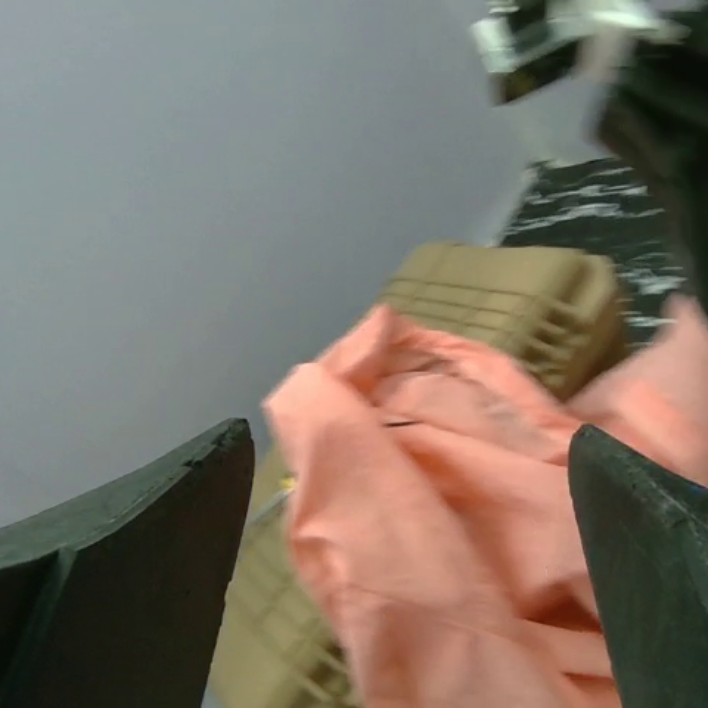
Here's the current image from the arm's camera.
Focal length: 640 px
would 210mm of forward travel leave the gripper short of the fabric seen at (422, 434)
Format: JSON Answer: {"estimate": false}
